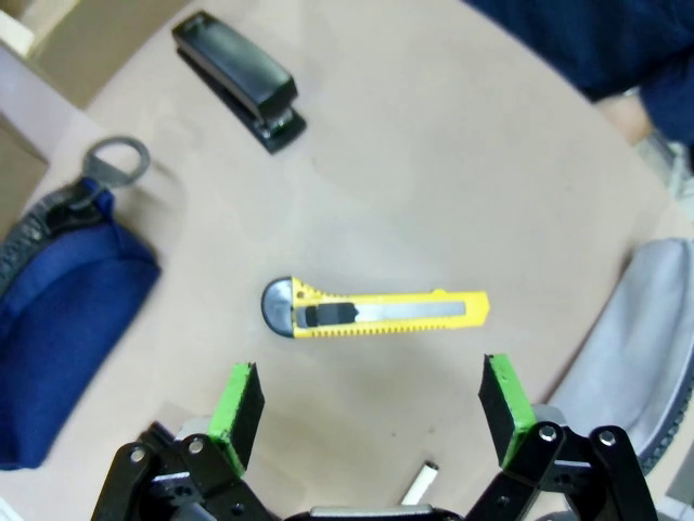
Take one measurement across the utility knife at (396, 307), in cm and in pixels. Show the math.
Actual span ≈ 15.3 cm
Edge pixels: (261, 307), (489, 307)
Apparent span = 489 − 261 = 228 px
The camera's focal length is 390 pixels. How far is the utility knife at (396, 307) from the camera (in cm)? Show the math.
Depth = focal length × actual span ÷ apparent span = 390 × 15.3 ÷ 228 = 26.2 cm
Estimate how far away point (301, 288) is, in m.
0.24
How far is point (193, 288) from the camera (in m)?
0.24
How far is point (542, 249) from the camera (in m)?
0.27
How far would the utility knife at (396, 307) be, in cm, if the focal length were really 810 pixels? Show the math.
Depth = focal length × actual span ÷ apparent span = 810 × 15.3 ÷ 228 = 54.4 cm
